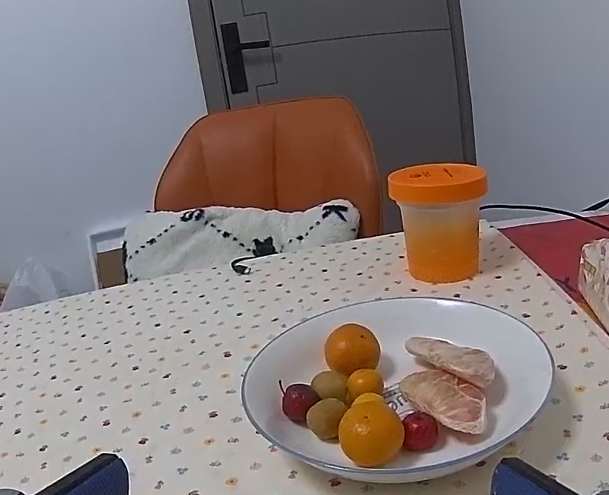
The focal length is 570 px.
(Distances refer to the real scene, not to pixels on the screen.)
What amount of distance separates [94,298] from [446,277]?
1.389ft

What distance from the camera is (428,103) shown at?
6.133 feet

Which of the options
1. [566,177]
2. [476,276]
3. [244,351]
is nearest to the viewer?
[244,351]

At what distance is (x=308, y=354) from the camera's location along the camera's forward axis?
421mm

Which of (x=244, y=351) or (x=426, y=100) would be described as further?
(x=426, y=100)

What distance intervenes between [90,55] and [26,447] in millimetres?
1606

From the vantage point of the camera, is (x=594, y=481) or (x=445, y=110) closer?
(x=594, y=481)

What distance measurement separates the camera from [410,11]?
1.769m

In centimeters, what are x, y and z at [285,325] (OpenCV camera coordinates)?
(-1.8, 7.2, 52.3)

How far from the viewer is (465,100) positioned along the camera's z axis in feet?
6.145

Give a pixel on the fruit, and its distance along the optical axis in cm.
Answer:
(371,434), 30.7 cm

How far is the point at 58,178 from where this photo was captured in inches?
71.08

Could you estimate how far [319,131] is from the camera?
1092 millimetres

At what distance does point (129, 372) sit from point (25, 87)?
1.584m

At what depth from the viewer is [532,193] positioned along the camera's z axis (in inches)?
60.70

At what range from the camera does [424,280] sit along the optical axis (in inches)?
22.58

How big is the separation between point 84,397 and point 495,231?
0.495 meters

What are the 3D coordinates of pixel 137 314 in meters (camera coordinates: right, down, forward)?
(-0.186, 0.071, 0.613)
